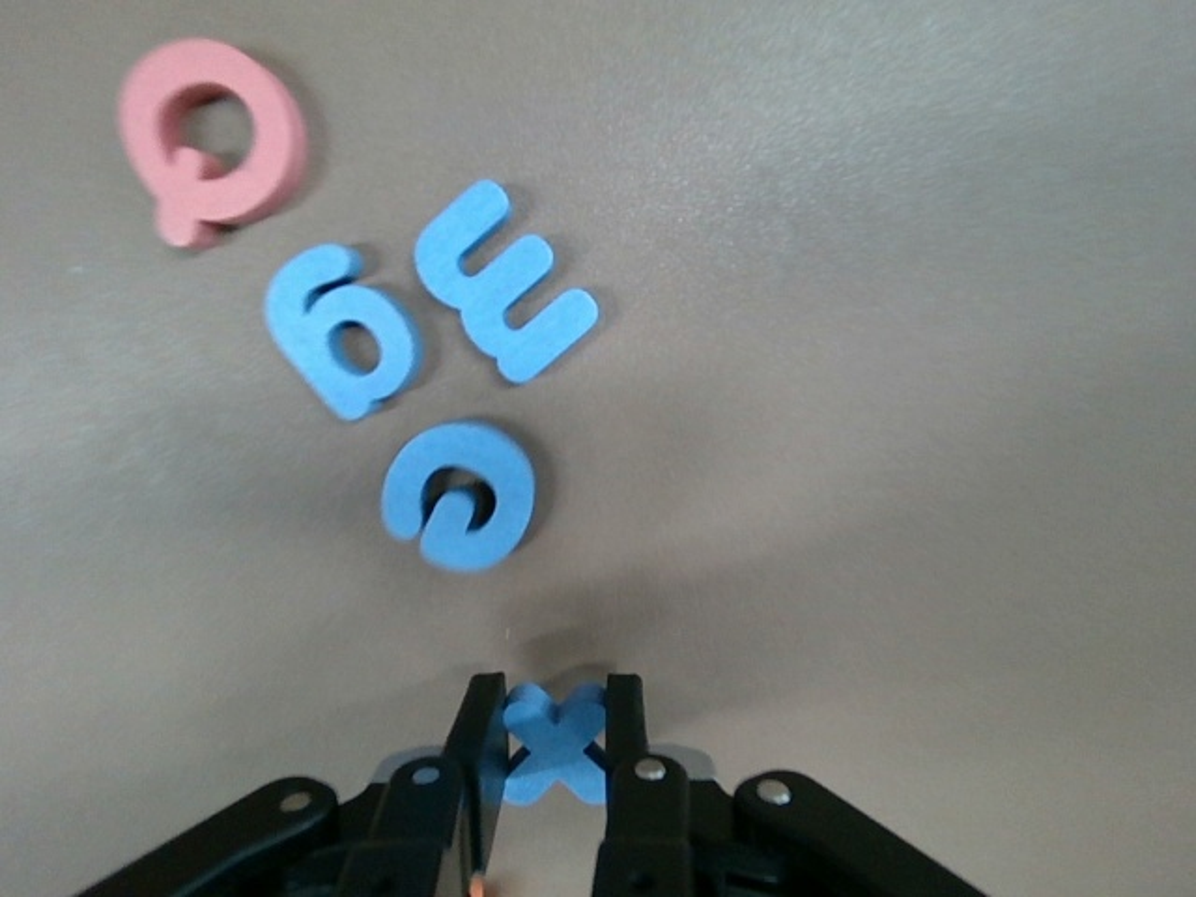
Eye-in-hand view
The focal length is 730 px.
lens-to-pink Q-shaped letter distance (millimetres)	136
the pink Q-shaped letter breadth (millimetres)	34
